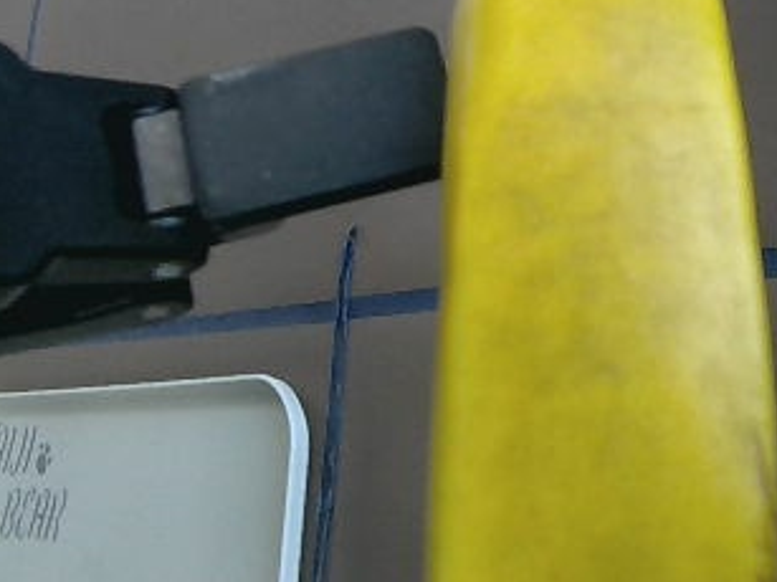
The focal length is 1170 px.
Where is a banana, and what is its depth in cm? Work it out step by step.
Location: (606, 555)
Edges: (444, 294), (763, 294)
Apparent span = 763 - 444 = 319 px
Real span ≈ 3.0 cm
Depth = focal length · real span / apparent span = 1170 · 3.0 / 319 = 11.0 cm
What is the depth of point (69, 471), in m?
0.658
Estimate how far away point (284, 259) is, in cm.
55.8
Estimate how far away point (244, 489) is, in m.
0.535
